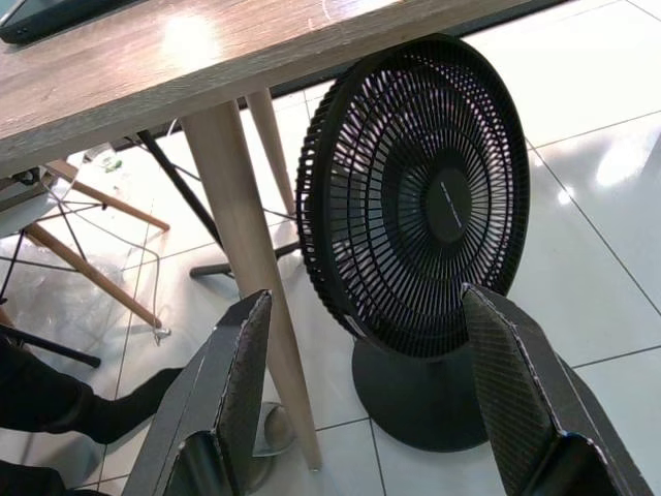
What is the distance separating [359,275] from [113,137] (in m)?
0.214

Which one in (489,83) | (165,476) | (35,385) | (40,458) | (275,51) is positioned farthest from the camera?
(40,458)

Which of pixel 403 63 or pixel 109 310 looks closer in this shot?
pixel 403 63

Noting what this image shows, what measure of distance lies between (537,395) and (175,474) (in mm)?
60

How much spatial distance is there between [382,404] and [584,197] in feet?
2.044

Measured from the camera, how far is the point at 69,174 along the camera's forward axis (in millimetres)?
760

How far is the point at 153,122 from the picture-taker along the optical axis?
0.719 feet

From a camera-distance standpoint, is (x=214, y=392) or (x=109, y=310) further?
(x=109, y=310)

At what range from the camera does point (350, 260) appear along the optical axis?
352 mm

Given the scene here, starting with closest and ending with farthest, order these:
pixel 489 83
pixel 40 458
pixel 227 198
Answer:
pixel 227 198, pixel 489 83, pixel 40 458

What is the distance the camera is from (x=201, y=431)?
66 millimetres

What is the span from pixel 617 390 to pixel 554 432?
0.773 m

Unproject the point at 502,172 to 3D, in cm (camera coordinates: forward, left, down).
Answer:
(47.5, -19.0, -8.7)

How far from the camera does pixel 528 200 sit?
1.619ft

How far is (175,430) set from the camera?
0.219ft

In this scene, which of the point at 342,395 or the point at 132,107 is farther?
the point at 342,395

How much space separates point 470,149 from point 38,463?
3.393 feet

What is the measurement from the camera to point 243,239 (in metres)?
0.371

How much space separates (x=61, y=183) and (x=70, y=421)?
433 millimetres

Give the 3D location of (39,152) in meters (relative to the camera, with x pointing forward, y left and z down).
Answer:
(0.215, 0.155, -0.050)

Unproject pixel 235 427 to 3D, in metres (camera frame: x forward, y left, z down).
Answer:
(0.076, 0.018, 0.033)

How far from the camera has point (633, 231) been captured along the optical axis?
842 mm

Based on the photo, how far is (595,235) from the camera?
0.856 metres
